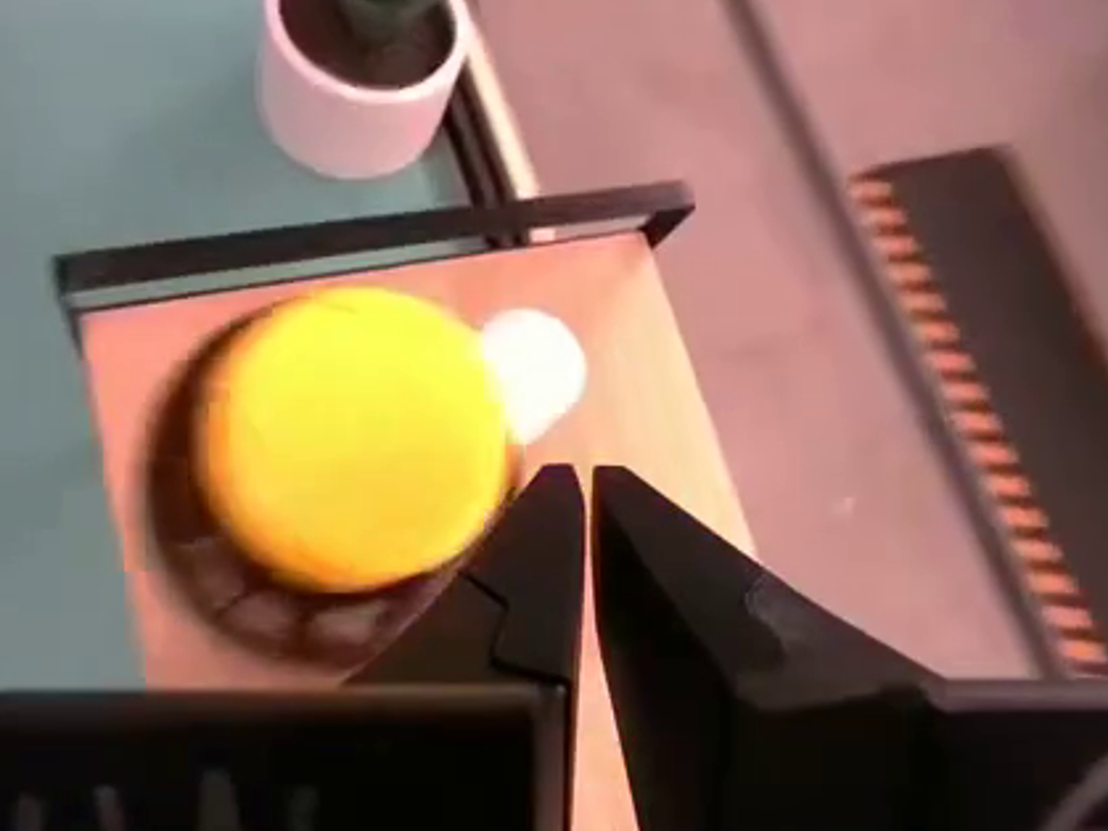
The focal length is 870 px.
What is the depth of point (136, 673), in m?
0.35
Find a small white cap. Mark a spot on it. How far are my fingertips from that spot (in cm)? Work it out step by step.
Where the fingertips would meet: pixel (605, 517), depth ~ 10.9 cm
Small white cap: pixel (532, 371), depth ~ 23.0 cm
Forward = object depth - fingertip depth = 23.0 - 10.9 = 12.1 cm
Right of the fingertips ~ -0.7 cm
Down from the fingertips ~ -1.8 cm
Total distance = sqrt(forward**2 + right**2 + down**2) = sqrt(12.1**2 + (-0.7)**2 + (-1.8)**2) = 12.3 cm
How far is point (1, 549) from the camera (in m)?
0.36
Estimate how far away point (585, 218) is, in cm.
29.6
